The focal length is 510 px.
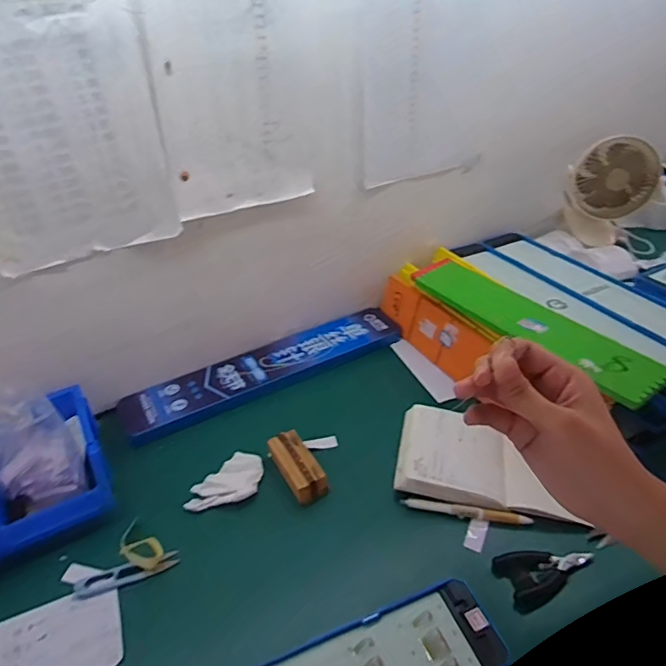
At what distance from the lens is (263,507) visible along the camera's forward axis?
0.609m

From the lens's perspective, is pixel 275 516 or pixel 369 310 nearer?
pixel 275 516

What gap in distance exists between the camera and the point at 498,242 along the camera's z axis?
99.7cm

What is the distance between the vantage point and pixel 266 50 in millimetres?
623

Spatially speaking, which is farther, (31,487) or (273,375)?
(273,375)

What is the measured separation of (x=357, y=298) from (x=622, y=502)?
0.620 metres

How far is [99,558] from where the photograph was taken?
21.80 inches

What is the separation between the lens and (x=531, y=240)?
984mm

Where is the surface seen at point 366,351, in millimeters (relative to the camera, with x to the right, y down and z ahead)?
(53, 29, 806)

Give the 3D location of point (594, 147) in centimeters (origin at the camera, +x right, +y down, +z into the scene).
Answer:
(47.7, -33.9, 93.3)

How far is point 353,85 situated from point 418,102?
11.5 cm

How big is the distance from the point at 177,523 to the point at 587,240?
927 millimetres

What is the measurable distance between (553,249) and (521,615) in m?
0.666

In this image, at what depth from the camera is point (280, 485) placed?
63.1 centimetres

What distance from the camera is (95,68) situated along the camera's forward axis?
1.741 ft

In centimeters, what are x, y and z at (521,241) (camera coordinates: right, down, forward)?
(36.2, -17.5, 98.2)

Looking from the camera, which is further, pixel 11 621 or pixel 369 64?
pixel 369 64

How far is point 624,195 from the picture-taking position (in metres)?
0.987

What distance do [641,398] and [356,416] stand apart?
0.340m

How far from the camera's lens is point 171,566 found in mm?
555

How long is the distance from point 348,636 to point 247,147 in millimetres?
568

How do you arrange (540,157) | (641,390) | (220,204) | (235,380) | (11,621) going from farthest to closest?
(540,157)
(235,380)
(220,204)
(641,390)
(11,621)

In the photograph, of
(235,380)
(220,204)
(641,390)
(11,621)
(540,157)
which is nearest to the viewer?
(11,621)
